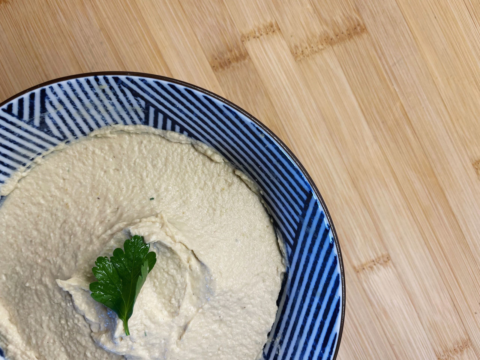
Compute the depth of the green herb garnish at <122, 277> in camera coordinates.
Approximately 225 millimetres
